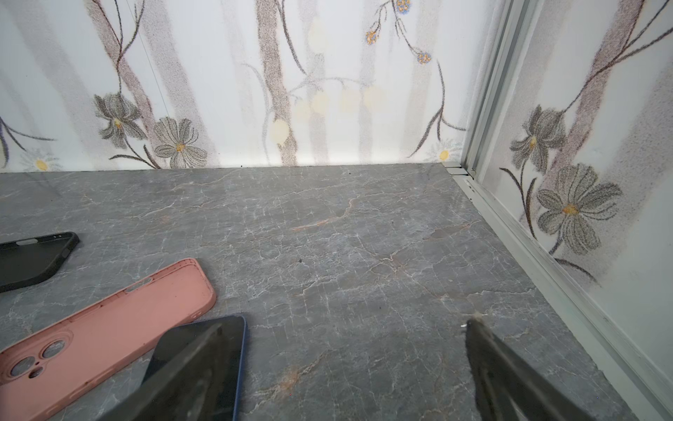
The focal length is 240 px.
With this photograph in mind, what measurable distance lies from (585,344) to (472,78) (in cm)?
40.8

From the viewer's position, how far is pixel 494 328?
0.704 ft

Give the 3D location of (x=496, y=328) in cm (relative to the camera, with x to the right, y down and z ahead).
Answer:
(13.5, 10.7, 21.4)

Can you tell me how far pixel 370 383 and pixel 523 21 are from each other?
0.495 m

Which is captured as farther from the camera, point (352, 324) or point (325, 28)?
point (325, 28)

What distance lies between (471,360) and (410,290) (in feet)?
0.509

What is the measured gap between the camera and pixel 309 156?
1.647 feet

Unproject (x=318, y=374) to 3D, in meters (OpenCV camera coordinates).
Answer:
(-0.021, 0.127, 0.186)

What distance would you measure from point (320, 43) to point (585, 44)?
0.360 m

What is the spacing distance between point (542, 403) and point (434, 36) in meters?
0.476

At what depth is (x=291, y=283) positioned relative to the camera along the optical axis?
9.92 inches

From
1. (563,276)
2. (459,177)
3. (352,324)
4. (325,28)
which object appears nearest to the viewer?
(352,324)

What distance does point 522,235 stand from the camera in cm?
36.4

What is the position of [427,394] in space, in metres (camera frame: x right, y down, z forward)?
(0.061, 0.133, 0.176)

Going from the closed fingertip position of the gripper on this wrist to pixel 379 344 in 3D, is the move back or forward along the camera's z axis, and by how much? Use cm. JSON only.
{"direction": "forward", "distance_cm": 11.0}

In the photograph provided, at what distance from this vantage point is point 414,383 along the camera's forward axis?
182 millimetres

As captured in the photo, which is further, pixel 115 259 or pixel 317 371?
pixel 115 259

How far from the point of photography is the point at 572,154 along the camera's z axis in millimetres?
304

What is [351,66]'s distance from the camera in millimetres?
426

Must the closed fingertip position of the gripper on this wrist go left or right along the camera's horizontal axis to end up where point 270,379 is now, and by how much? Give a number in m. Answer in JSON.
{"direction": "left", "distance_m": 0.057}

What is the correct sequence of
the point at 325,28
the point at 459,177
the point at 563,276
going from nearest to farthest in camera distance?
the point at 563,276 < the point at 325,28 < the point at 459,177

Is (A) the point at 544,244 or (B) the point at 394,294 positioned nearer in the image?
(B) the point at 394,294

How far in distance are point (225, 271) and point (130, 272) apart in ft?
0.344

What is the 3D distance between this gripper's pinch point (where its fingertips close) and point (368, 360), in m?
0.124

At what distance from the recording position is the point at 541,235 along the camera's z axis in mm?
354

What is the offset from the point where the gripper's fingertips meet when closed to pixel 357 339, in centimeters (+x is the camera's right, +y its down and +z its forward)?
(1.1, 6.1, 11.3)

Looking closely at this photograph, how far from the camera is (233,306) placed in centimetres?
23.2
